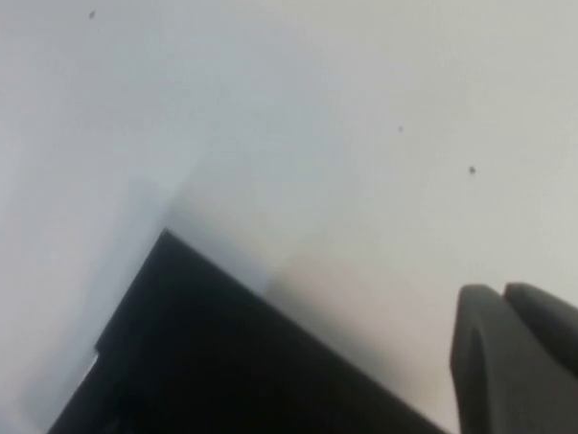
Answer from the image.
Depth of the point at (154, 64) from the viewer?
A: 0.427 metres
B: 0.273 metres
A

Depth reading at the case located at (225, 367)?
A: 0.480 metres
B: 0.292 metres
B

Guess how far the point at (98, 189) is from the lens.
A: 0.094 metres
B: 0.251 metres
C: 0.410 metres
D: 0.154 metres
C

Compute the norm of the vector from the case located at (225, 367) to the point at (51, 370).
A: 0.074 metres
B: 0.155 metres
B

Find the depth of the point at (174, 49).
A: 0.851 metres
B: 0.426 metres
B

